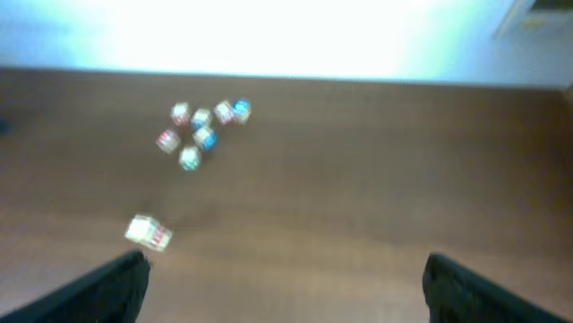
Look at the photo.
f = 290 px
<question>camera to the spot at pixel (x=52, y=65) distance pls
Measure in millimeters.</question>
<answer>Close to 834 mm.</answer>
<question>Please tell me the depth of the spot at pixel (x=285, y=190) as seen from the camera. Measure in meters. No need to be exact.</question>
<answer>It's about 0.59 m away.</answer>
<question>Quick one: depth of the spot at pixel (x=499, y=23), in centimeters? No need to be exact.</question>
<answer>Estimated at 59 cm.</answer>
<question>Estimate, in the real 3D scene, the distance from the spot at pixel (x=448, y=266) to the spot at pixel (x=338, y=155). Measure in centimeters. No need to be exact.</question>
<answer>Around 56 cm.</answer>
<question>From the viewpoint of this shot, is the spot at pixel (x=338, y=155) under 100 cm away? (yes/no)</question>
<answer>yes</answer>
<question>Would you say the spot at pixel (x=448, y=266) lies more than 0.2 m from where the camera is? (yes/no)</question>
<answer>no</answer>
